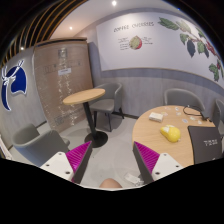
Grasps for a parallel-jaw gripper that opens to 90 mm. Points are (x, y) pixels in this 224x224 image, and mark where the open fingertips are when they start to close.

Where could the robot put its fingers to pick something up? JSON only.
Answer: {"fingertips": [[148, 116], [164, 119]]}

